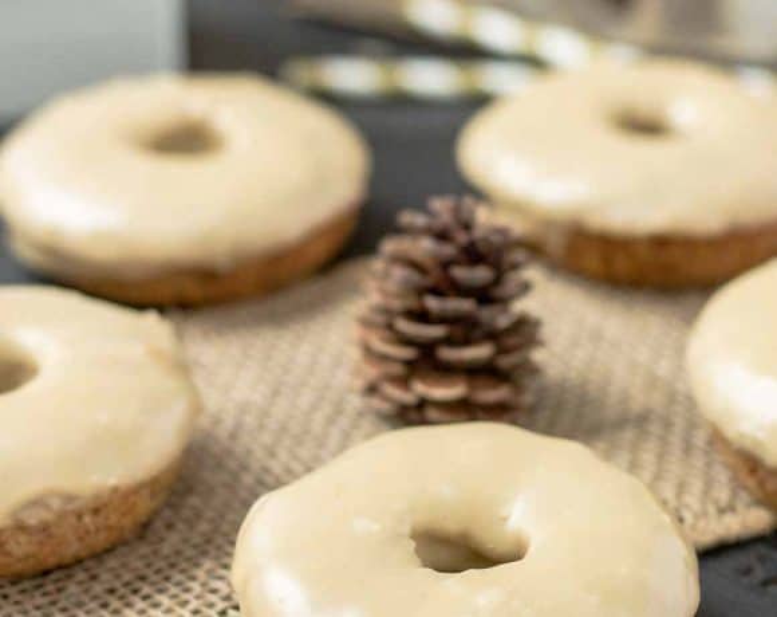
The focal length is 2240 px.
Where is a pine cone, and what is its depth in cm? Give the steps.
Location: (448, 318)
Endpoints: (442, 420), (450, 197)
Size in the image = √((450 − 442)² + (420 − 197)²) = 223 px
Physical size ≈ 4.4 cm
Distance from the camera = focal length × physical size / size in the image = 2240 × 4.4 / 223 = 44.2 cm
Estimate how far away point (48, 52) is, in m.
0.570
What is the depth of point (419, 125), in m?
0.570
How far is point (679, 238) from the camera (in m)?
0.484
